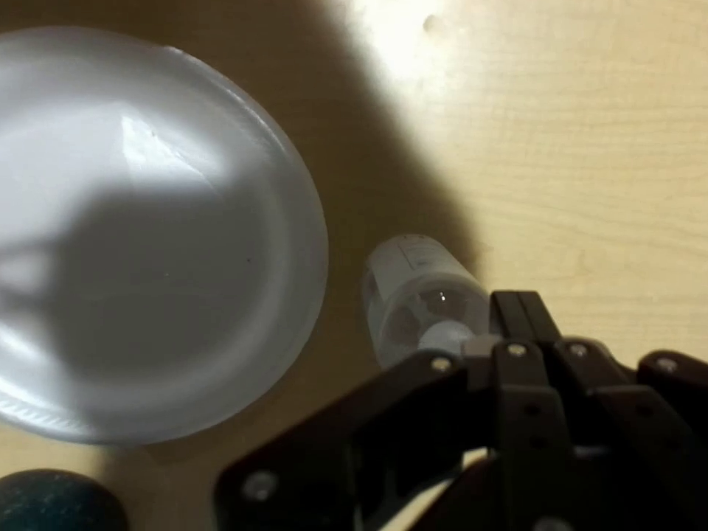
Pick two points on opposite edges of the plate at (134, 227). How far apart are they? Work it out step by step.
Physical size ≈ 21.8 cm
Edge pixels: (133, 39), (133, 442)
Size in the image = 442 − 39 = 403 px
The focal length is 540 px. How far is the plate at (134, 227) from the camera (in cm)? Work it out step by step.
Depth = focal length × physical size ÷ size in the image = 540 × 21.8 ÷ 403 = 29.2 cm
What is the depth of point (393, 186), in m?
0.31
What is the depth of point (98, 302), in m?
0.29
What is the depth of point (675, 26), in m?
0.32
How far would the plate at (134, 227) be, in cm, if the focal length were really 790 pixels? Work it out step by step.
Depth = focal length × physical size ÷ size in the image = 790 × 21.8 ÷ 403 = 42.7 cm
